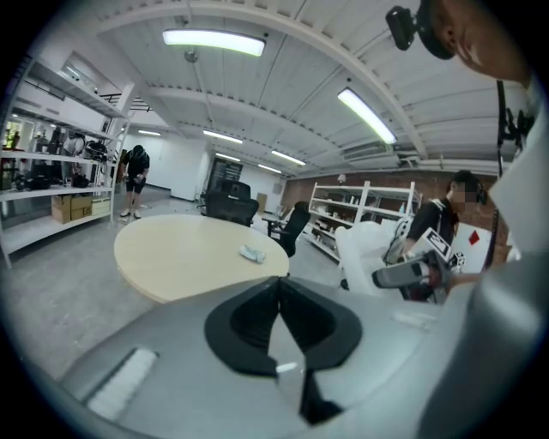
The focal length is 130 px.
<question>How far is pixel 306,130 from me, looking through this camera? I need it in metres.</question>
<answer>2.64</answer>
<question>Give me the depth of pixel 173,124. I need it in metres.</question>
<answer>2.95</answer>
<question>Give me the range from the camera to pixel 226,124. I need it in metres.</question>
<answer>3.20</answer>
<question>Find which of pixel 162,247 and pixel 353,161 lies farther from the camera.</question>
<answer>pixel 353,161</answer>
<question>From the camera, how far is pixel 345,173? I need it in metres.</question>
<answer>3.74</answer>
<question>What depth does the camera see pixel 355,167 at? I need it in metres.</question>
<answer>3.33</answer>
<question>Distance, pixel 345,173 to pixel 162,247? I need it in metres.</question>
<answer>4.53</answer>
